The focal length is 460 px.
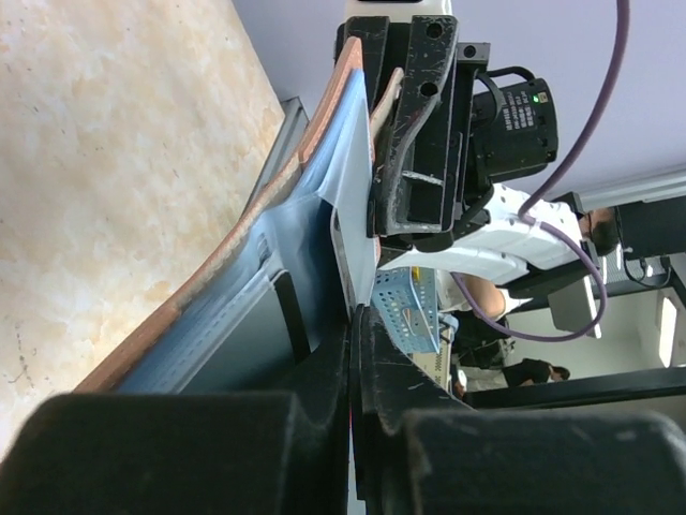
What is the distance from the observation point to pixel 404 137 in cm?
18.4

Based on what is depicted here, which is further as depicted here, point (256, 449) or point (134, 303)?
point (134, 303)

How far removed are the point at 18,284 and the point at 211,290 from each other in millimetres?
217

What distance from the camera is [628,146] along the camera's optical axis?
69.0 cm

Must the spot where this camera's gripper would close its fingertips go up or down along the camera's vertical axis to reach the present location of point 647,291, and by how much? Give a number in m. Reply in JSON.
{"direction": "down", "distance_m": 0.328}

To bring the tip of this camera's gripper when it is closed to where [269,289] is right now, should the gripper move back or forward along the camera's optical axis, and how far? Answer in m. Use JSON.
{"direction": "back", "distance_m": 0.049}

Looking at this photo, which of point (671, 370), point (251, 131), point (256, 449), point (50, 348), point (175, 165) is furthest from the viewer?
point (671, 370)

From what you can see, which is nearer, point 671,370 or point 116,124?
point 116,124

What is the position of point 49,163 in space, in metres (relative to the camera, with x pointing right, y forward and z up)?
(-0.173, 0.278, 0.056)

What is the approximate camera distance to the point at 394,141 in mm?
183

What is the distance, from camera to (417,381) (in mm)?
90

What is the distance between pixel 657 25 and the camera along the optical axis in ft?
1.860

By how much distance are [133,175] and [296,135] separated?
1.178 ft

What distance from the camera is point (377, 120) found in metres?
0.191

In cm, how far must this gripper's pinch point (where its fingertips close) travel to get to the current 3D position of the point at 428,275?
82.1

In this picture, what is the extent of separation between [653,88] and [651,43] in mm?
67

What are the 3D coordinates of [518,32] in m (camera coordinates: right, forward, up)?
(0.231, 0.598, 0.296)

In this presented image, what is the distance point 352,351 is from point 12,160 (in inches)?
9.68

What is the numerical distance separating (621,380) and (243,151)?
15.270 ft

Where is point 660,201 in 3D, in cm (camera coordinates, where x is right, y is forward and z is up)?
(58.1, 81.8, 10.3)

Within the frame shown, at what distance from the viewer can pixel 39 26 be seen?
0.290 metres

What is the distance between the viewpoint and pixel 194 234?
0.400m

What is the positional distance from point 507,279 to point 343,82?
1.507 feet

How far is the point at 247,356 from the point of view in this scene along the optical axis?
9.4cm

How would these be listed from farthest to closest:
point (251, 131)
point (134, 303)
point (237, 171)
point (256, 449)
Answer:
point (251, 131)
point (237, 171)
point (134, 303)
point (256, 449)

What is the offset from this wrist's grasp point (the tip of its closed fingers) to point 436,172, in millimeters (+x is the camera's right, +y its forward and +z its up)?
(41, 76, 61)
